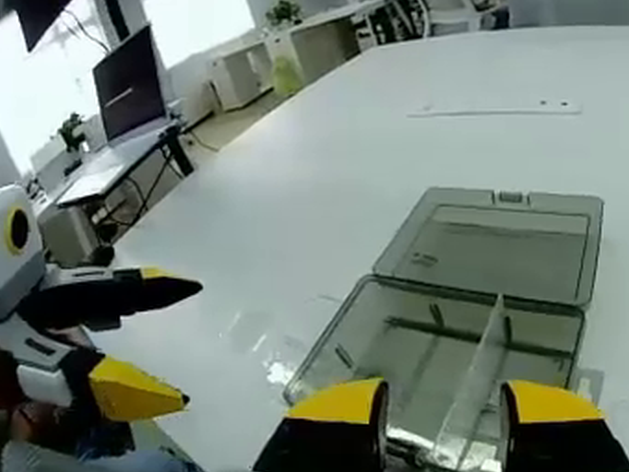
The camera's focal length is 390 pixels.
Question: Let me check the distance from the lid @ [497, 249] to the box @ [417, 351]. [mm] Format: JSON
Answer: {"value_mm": 104}

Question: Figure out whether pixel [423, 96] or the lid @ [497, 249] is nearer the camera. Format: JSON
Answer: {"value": "lid @ [497, 249]"}

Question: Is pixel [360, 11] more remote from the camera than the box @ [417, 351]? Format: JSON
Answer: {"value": true}

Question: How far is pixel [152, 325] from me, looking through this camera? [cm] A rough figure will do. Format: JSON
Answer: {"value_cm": 45}

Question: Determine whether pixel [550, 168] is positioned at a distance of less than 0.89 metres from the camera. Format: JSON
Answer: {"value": true}

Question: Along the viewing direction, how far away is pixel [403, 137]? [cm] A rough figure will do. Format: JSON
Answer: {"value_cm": 57}

